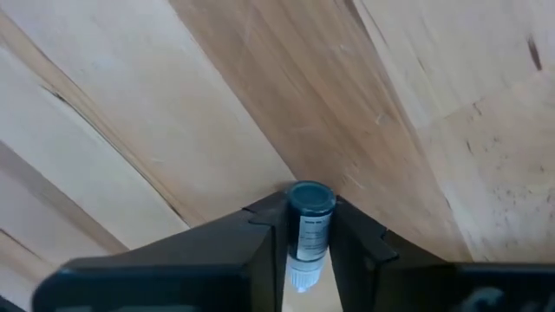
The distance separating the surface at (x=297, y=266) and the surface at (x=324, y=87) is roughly 62 millimetres.
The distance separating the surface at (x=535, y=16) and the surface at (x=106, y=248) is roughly 172 millimetres.
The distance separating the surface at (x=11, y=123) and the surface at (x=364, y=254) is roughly 125 millimetres.
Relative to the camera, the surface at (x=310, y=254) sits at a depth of 96 millimetres.
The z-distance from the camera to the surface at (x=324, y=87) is 84 millimetres.
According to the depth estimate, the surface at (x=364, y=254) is 65 millimetres from the camera.
